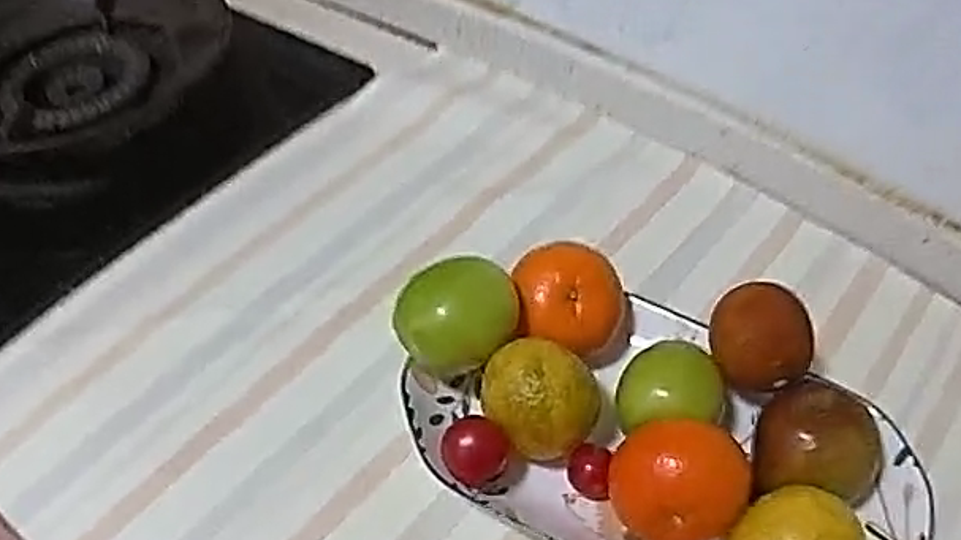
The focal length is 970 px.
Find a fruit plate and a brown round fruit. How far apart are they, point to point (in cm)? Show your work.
Fruit plate: at (537, 499), depth ≈ 46.4 cm
Brown round fruit: at (757, 327), depth ≈ 45.3 cm
Offset across the image ≈ 13.4 cm
Depth offset = 46.4 - 45.3 = 1.1 cm
Distance = √(offset across the image² + depth offset²) = √(13.4² + 1.1²) = 13.4 cm
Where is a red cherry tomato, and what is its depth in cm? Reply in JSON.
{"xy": [475, 448], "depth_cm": 44.4}
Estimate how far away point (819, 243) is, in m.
0.594
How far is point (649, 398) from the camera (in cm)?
45.3
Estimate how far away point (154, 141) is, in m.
0.636
